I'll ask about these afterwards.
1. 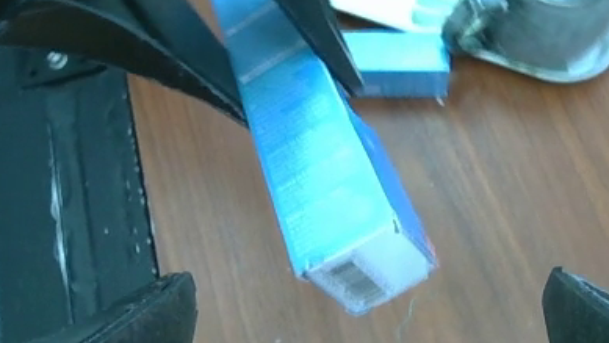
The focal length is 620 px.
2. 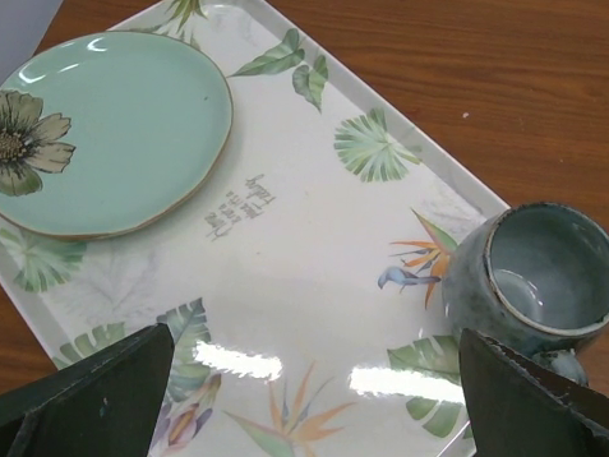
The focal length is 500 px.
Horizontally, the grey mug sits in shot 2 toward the right.
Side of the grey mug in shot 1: right.
